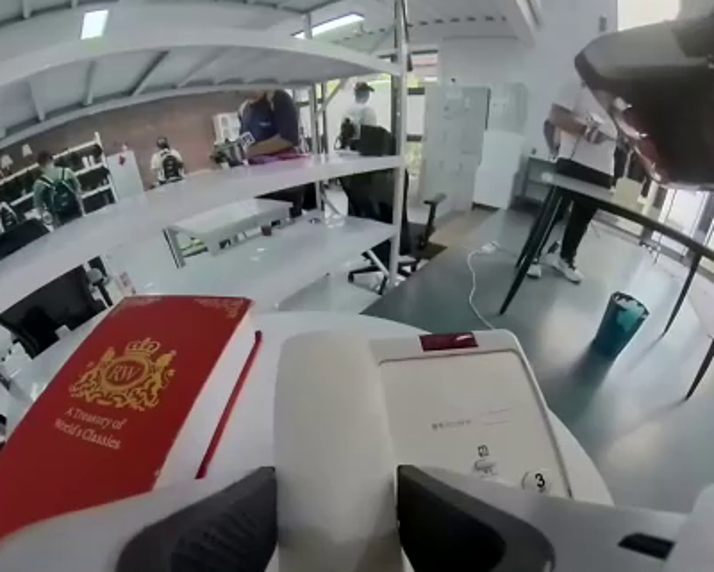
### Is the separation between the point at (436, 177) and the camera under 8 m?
yep

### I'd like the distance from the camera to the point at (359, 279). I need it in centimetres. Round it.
Close to 222 cm.

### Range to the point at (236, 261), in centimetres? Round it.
118 cm or so.

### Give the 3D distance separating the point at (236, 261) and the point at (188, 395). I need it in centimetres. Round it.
114 cm or so.

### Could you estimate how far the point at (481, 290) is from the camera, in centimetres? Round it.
166 cm from the camera.

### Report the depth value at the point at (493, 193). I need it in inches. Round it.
The depth is 146 in.

